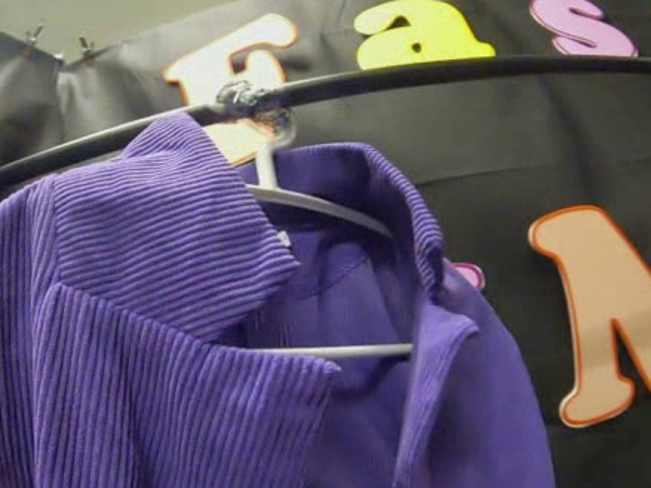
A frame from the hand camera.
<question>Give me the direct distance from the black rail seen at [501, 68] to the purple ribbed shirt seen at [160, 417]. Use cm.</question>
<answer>Looks like 29.0 cm.</answer>
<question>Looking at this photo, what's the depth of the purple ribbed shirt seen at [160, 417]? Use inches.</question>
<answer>The camera is 5.2 in from the purple ribbed shirt seen at [160, 417].</answer>
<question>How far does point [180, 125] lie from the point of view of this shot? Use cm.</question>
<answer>Estimated at 19.3 cm.</answer>
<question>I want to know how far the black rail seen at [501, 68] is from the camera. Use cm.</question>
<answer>Its depth is about 27.2 cm.</answer>
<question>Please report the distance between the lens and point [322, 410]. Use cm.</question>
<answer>Looks like 13.3 cm.</answer>
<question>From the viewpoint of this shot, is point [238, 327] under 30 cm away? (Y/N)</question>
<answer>Y</answer>
